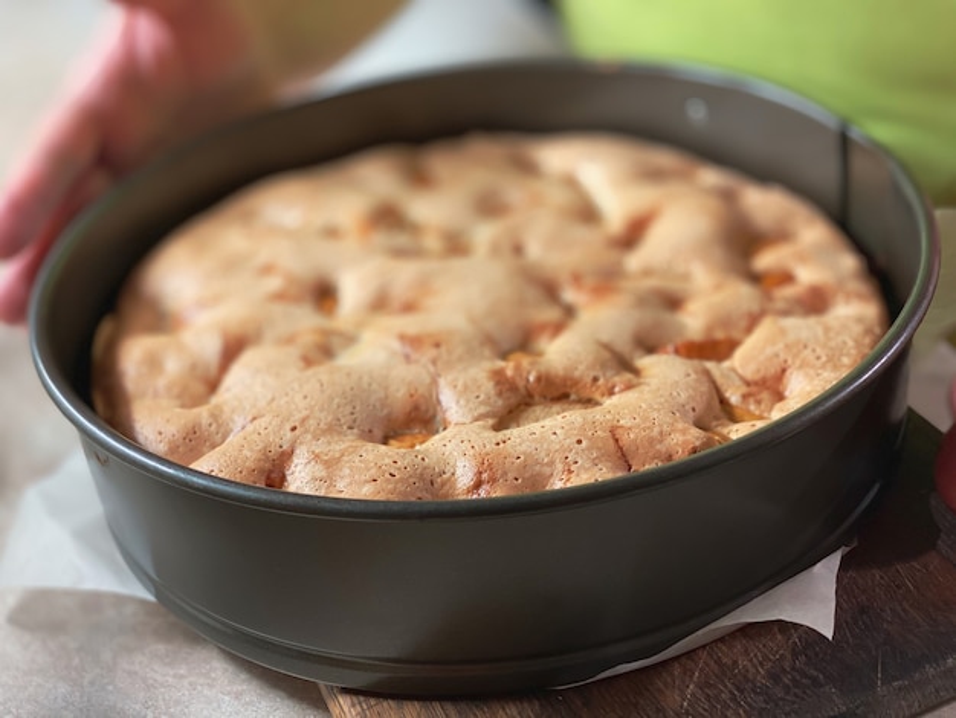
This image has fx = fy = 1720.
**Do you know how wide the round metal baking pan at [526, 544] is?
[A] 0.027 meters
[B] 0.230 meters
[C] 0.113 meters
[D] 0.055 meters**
B

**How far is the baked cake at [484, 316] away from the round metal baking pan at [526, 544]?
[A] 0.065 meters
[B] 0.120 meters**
B

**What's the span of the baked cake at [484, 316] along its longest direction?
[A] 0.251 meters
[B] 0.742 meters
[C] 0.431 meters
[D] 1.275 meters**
A

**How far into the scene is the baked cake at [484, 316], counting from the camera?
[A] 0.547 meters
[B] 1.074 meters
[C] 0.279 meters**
A

